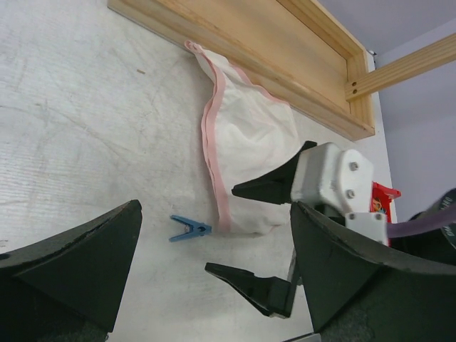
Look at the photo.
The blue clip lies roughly 197 mm from the fingertips.
